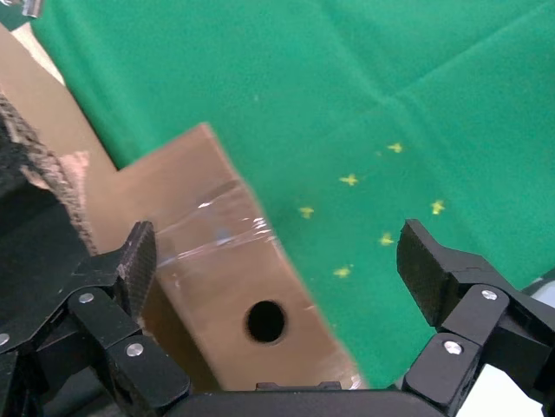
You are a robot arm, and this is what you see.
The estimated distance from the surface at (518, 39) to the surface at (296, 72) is twenty-seven centimetres.
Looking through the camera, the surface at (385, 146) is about forty-three centimetres away.
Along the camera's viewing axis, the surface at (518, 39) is forty-six centimetres out.
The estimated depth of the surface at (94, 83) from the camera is thirty-nine centimetres.
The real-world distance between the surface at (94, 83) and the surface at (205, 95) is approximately twelve centimetres.
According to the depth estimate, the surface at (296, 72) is forty-two centimetres from the camera.
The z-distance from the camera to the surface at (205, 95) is forty-one centimetres.
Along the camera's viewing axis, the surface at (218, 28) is forty-one centimetres out.
